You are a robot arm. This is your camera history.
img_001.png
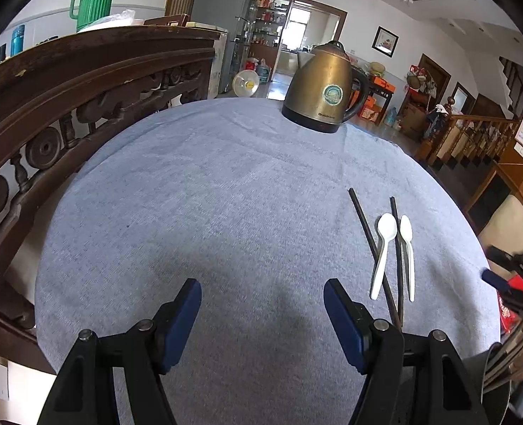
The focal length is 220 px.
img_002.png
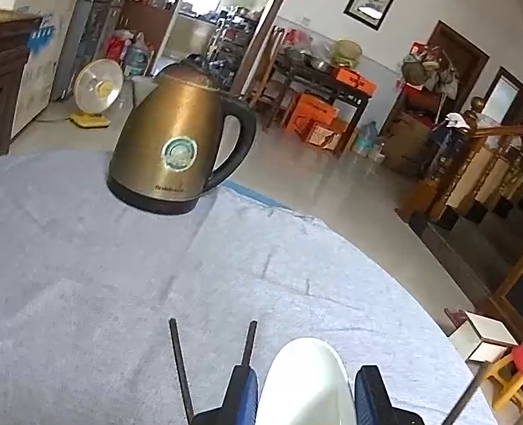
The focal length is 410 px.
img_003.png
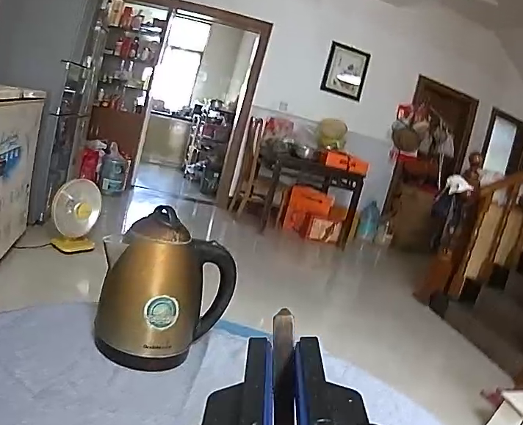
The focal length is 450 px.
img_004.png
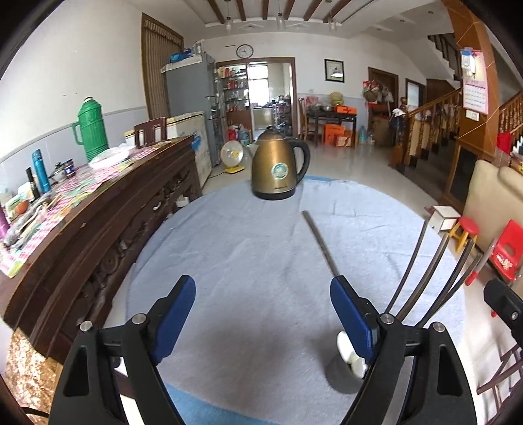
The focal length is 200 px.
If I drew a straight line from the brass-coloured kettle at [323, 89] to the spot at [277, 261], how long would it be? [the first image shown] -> 413 millimetres
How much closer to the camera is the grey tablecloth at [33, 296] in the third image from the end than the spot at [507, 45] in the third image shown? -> 4638 millimetres
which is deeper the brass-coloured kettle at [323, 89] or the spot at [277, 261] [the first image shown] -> The brass-coloured kettle at [323, 89]
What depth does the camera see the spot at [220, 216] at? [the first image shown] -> 231 millimetres
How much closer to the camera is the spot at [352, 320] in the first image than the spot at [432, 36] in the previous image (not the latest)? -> 4827 millimetres
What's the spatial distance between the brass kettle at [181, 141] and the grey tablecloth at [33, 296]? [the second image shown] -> 301 millimetres
